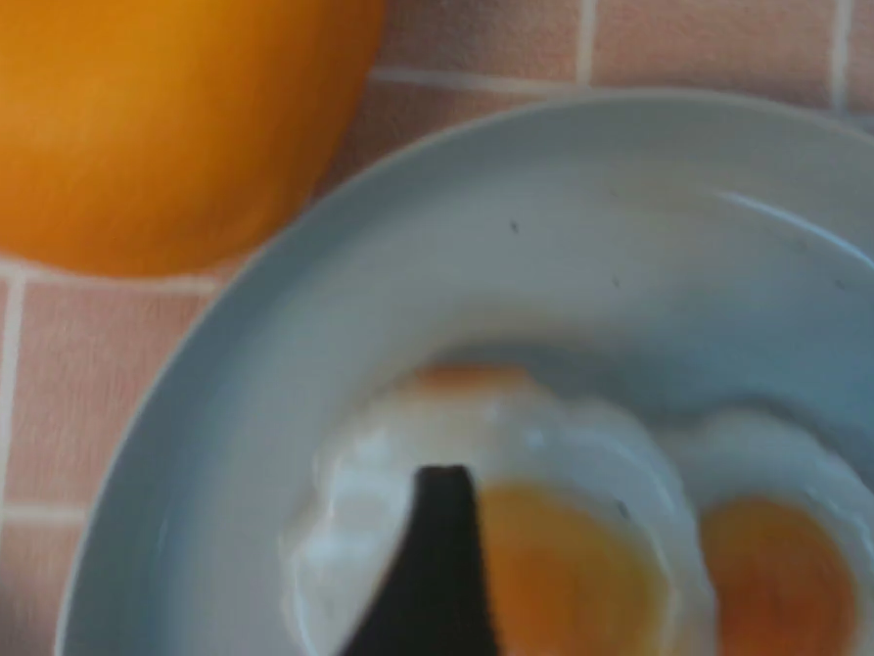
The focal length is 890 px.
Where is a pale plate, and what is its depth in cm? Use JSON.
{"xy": [679, 236], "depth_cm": 15.6}
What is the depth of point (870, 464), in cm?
16.1
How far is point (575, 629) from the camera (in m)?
0.146
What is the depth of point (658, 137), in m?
0.151
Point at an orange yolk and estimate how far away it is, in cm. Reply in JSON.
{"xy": [779, 571], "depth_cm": 15.8}
